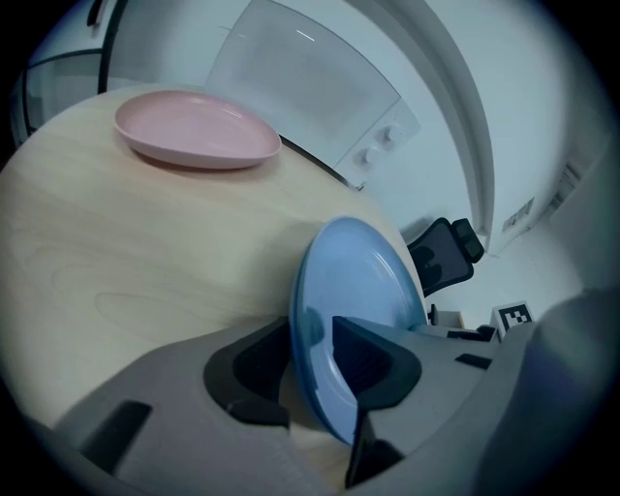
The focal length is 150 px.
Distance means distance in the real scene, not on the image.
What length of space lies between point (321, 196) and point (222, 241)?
0.201 meters

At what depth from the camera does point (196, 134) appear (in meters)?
0.145

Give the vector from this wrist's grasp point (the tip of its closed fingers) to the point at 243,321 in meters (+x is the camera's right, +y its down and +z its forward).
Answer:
(-0.056, 0.001, -0.016)

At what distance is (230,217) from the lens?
0.130 m

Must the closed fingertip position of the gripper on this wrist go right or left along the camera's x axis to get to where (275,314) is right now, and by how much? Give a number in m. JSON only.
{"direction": "left", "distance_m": 0.036}

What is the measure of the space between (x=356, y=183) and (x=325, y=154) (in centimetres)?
12.3

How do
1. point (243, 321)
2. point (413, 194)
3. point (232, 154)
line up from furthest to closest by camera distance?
1. point (413, 194)
2. point (232, 154)
3. point (243, 321)

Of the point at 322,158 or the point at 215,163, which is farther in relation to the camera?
the point at 322,158

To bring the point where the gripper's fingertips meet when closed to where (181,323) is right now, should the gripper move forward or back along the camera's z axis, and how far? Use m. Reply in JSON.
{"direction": "back", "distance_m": 0.041}

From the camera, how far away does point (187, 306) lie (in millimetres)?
76

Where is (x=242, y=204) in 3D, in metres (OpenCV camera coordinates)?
(-0.072, -0.045, 0.146)

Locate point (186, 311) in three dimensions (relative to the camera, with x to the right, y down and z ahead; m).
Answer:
(-0.081, 0.043, 0.075)

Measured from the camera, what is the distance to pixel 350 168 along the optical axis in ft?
1.132

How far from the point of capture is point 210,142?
15.5 cm

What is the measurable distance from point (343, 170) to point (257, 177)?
254 mm

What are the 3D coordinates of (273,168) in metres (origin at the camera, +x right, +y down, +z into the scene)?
(-0.059, -0.129, 0.220)

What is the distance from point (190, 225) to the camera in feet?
0.336

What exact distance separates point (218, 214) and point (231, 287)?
0.231ft

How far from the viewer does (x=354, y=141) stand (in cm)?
28.9

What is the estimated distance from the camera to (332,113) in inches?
9.46

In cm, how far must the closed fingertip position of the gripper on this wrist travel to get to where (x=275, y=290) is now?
4.3

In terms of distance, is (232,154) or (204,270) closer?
(204,270)

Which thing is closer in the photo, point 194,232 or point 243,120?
point 194,232

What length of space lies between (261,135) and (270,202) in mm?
161

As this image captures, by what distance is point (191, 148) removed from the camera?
13.2 centimetres

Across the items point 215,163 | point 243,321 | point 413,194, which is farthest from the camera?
point 413,194

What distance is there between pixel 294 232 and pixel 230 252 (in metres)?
0.081
